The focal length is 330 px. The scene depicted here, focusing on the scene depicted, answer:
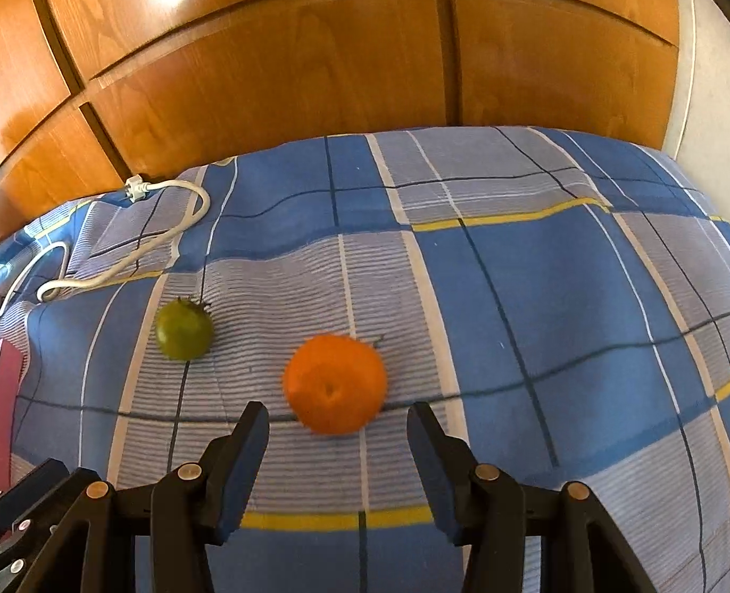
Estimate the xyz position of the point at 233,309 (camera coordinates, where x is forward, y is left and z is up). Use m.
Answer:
(0.175, 0.074, -0.007)

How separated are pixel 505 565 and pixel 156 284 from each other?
0.782ft

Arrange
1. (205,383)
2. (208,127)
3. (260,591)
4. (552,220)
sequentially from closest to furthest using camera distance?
(260,591) → (205,383) → (552,220) → (208,127)

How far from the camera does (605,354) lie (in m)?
0.129

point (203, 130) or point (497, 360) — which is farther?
point (203, 130)

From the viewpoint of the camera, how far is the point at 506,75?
266 mm

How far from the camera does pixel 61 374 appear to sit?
160 millimetres

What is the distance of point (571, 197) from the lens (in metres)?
0.200

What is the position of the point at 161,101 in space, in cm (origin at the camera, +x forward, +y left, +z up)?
(24.7, 20.3, 20.9)

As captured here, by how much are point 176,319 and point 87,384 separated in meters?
0.098

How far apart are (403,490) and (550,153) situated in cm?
28.8

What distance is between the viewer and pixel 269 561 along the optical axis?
0.093m

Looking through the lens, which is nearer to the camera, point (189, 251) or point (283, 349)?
point (283, 349)

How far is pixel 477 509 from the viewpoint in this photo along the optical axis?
0.061 m

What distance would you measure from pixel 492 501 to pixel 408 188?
0.673 ft

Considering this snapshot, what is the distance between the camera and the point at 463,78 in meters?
0.271

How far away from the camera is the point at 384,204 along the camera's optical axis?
21.3 centimetres

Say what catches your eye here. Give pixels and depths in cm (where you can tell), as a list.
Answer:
- orange [336, 383]: 11.2 cm
- green tomato [183, 332]: 14.5 cm
- white wall [716, 82]
